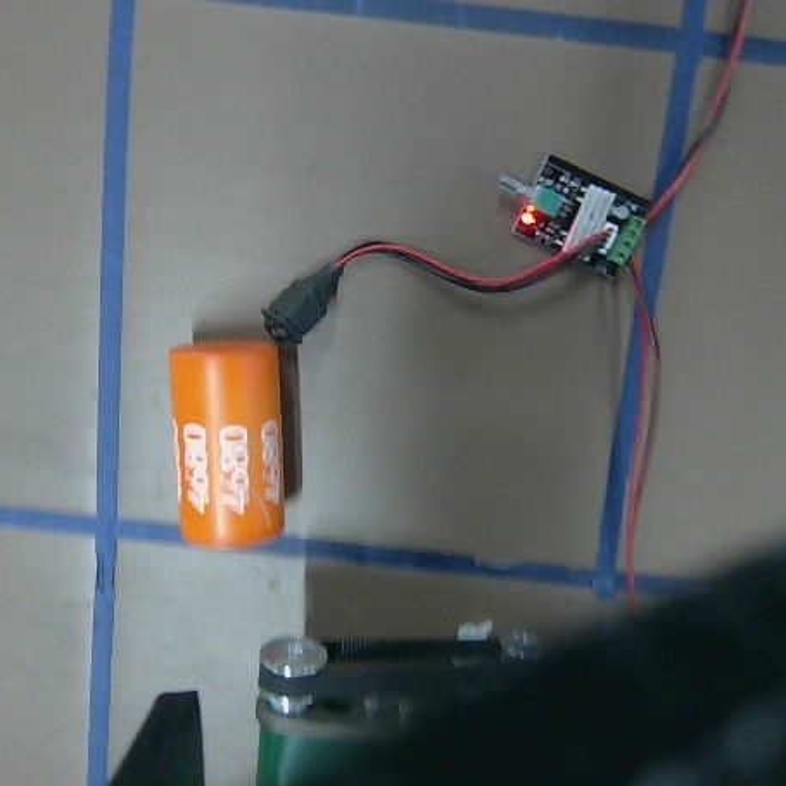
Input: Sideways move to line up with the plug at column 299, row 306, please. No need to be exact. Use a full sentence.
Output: With respect to the gripper tips, the lateral displacement of the plug at column 299, row 306 is 0.05 meters left.
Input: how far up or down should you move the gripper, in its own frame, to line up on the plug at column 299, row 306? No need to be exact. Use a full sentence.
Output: The up/down offset of the plug at column 299, row 306 from the tool axis, in gripper coordinates, is 0.08 meters up.
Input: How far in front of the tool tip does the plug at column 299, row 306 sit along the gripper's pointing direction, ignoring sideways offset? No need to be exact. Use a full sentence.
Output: Along the gripper's pointing direction, the plug at column 299, row 306 lies ahead of the fingertips by 0.19 meters.
